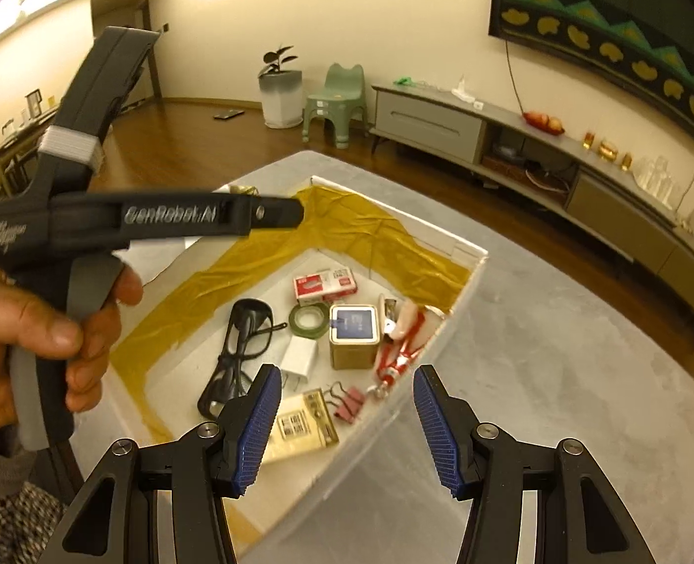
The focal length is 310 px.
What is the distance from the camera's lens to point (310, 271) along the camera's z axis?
1.295 feet

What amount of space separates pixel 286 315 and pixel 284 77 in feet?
6.78

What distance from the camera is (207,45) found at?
7.679ft

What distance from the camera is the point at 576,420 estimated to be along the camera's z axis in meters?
0.25

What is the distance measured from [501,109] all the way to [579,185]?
0.60m

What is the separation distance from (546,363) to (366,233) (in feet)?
0.88

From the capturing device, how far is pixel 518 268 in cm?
41.5

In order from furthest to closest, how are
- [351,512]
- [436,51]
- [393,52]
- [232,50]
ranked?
1. [232,50]
2. [393,52]
3. [436,51]
4. [351,512]

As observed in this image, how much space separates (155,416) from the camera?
24.1 cm

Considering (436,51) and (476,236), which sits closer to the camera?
(476,236)

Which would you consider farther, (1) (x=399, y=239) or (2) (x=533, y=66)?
(2) (x=533, y=66)

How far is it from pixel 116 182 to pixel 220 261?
2.14 meters

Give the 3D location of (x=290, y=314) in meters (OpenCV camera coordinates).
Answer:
(-0.063, 0.036, 0.335)

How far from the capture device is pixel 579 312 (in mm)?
356

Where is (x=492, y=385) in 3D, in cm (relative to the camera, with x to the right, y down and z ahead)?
(15.6, 11.0, 28.7)

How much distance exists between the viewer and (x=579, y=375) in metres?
0.29

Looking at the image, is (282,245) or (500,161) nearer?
(282,245)

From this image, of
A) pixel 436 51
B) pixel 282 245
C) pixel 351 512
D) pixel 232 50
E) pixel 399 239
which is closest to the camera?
pixel 351 512

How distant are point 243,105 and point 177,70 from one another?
66.88 inches

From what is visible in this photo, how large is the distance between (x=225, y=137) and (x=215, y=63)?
1.44 m

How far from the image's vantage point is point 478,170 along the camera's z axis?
1.30 meters

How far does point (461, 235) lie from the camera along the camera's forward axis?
0.47 m

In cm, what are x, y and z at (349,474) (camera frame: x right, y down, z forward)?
(0.3, 16.8, 22.9)
